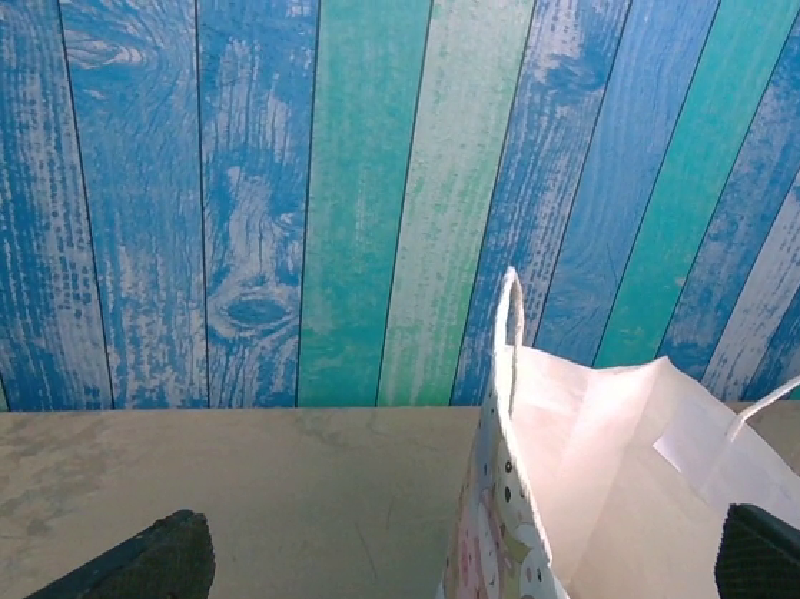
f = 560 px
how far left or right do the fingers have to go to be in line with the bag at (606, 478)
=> 9.4 cm to the right
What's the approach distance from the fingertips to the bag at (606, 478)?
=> approx. 21.7 cm
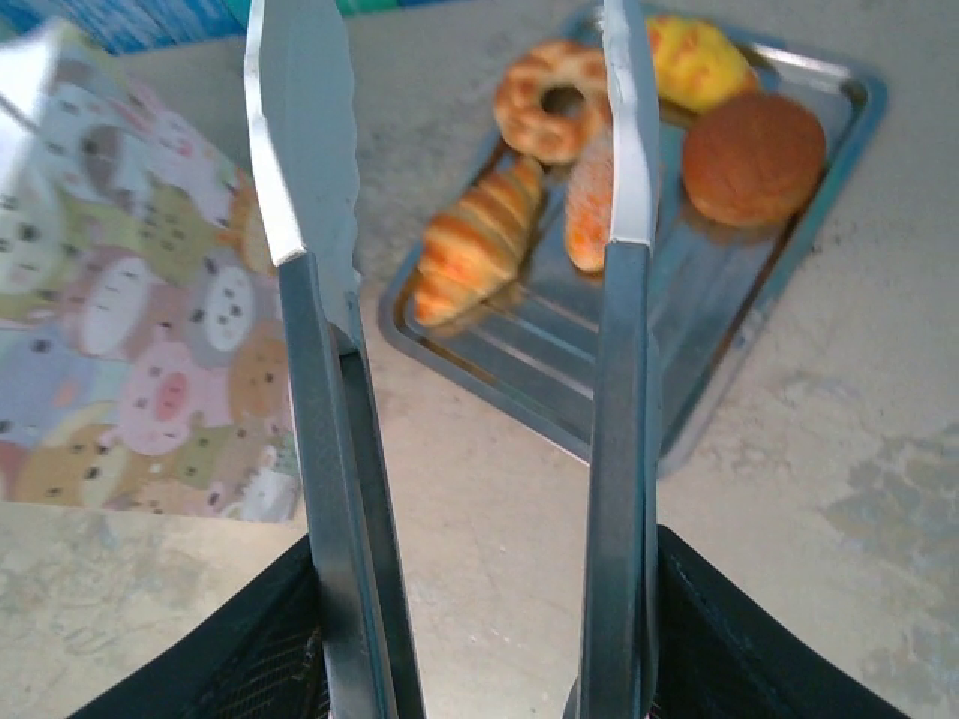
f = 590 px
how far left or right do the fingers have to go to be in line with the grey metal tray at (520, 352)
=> 2.4 cm to the right
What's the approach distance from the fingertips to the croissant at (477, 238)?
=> approx. 34.1 cm
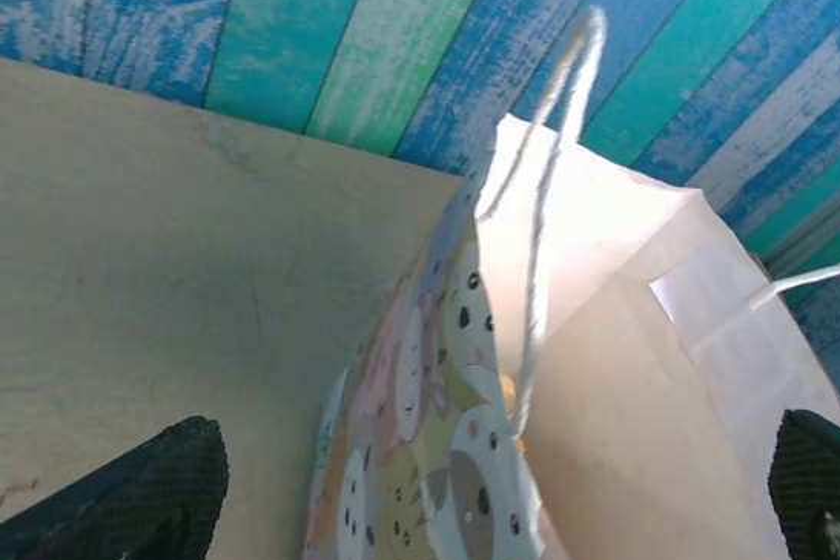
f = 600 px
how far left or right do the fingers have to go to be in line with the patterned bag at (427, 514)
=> 2.1 cm to the left
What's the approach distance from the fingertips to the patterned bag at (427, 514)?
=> approx. 5.4 cm
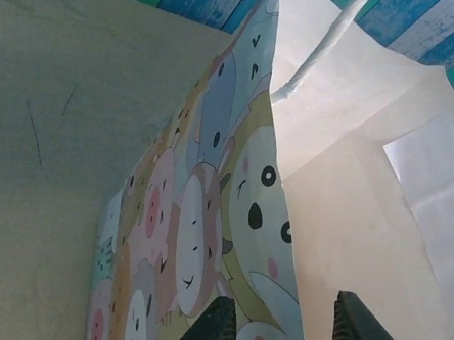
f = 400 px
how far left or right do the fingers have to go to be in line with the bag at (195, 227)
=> 3.3 cm to the left
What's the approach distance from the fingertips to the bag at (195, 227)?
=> approx. 5.0 cm
